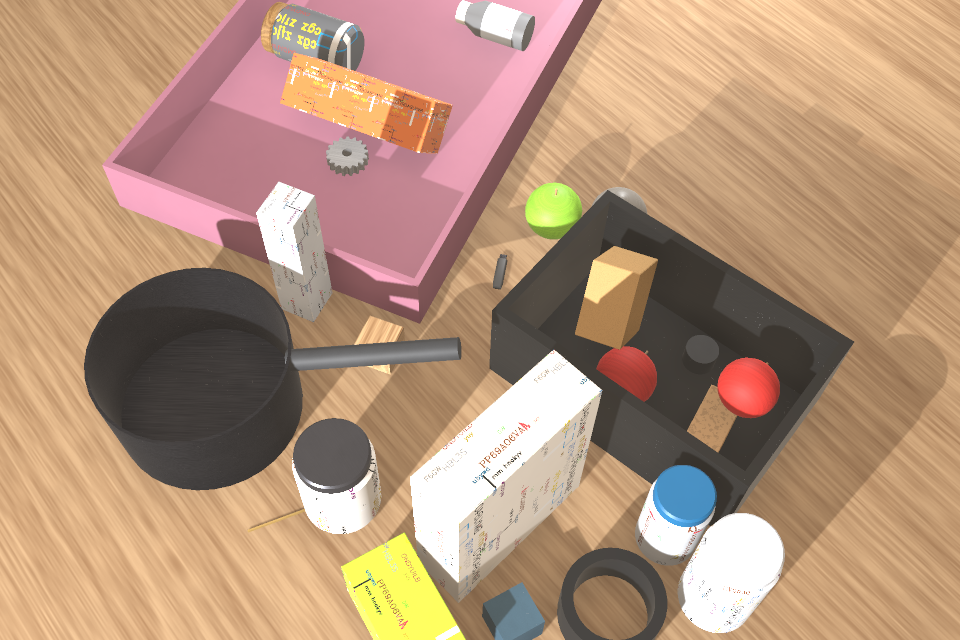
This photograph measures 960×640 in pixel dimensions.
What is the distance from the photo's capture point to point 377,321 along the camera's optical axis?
114.5 cm

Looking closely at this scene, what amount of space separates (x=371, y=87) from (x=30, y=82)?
47.3 cm

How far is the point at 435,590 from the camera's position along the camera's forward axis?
0.958 m

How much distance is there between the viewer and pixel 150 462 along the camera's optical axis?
1038 mm

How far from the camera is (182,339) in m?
1.172

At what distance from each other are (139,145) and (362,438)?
0.504 meters

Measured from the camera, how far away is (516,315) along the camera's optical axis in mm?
1059

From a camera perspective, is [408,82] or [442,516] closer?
[442,516]

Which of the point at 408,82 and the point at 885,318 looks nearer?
the point at 885,318

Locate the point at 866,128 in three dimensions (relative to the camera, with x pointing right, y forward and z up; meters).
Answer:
(0.496, 1.360, 0.246)

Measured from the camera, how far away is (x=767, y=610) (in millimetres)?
1027

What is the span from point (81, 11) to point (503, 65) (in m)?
0.584

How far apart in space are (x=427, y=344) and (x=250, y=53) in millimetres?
600

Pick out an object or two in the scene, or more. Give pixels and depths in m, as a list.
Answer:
- box [503, 474]: 0.870 m

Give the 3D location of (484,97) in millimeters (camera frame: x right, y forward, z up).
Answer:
(6, 1373, 288)

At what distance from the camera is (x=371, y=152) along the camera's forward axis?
51.98 inches

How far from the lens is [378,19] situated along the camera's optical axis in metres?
1.446

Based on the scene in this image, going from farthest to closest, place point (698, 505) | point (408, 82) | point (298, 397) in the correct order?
point (408, 82)
point (298, 397)
point (698, 505)
